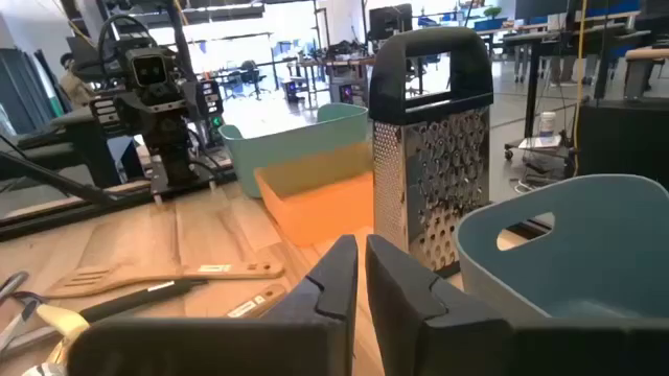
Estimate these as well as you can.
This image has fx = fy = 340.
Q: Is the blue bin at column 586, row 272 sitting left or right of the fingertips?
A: right
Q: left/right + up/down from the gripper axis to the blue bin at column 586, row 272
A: 207 mm to the right; 111 mm down
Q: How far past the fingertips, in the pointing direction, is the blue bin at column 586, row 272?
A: roughly 148 mm
